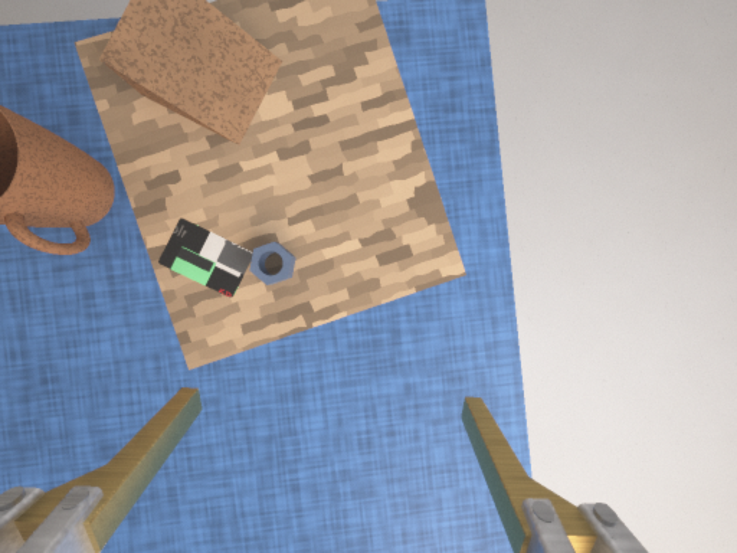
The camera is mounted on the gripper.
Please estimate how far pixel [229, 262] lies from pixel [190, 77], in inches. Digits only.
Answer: 7.2
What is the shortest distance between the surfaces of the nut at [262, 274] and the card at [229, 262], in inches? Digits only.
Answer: 0.2
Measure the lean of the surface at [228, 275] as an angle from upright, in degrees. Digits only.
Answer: 90
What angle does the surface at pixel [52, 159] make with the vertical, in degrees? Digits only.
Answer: 3
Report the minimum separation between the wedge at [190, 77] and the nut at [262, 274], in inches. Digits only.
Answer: 4.4
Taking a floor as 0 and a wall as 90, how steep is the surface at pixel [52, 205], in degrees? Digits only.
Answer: 86
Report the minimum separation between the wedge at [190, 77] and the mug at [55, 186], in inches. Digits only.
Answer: 3.0
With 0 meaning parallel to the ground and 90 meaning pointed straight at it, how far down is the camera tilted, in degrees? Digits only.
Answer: 88
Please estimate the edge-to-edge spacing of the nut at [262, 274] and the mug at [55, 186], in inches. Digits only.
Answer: 5.9
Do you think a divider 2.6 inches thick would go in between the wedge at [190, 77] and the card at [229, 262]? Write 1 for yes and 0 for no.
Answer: 1
